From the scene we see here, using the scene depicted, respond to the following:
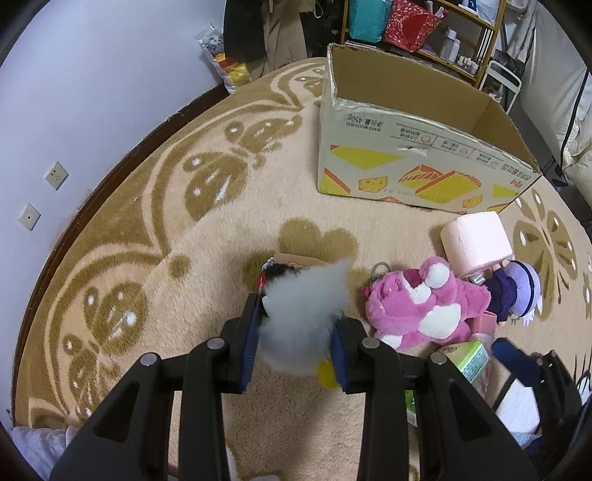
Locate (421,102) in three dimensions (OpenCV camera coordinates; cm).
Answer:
(16.9, -18.2, 22.4)

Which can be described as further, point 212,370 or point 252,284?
point 252,284

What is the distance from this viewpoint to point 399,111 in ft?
0.394

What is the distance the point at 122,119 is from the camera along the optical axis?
2.151 feet

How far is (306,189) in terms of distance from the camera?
22.7 cm

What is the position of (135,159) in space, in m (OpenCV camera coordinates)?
(-0.725, -0.377, 0.820)

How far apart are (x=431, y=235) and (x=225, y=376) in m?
0.226

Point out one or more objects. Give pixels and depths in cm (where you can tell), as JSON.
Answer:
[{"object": "fluffy white toy", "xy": [305, 315], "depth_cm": 9.4}, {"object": "small card", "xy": [296, 261]}, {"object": "rug", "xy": [155, 259], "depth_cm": 20.5}]

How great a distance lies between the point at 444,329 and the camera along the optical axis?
0.138 meters

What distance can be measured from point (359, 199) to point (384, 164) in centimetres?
5.8

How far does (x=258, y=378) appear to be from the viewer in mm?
148

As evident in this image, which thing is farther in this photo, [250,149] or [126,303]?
[250,149]

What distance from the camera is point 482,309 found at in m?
0.134

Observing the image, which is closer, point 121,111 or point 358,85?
point 358,85

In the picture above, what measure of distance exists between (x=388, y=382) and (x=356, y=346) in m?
0.022

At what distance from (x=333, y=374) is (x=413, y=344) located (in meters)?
0.094

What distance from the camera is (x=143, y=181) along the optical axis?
0.247 m

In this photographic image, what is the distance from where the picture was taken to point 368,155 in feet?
0.537
